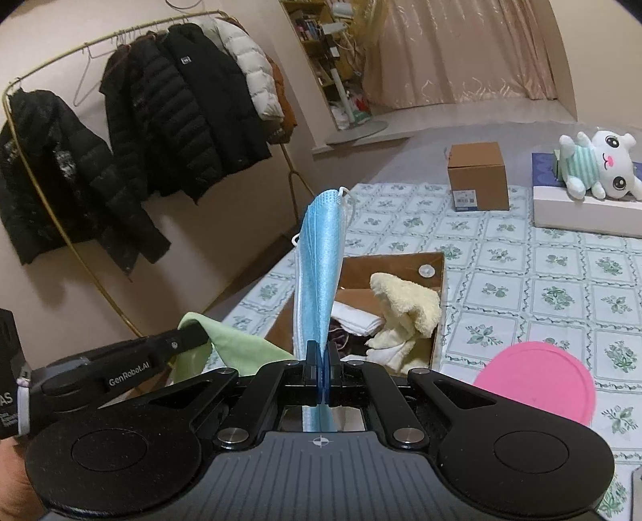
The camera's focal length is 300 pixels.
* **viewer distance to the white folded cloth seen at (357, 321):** 38.5 cm
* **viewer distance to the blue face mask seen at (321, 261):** 15.9 cm
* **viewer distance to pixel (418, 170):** 81.4 cm
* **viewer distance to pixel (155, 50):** 69.1 cm
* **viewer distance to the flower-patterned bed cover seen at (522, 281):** 37.2 cm
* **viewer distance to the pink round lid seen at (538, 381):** 14.9 cm
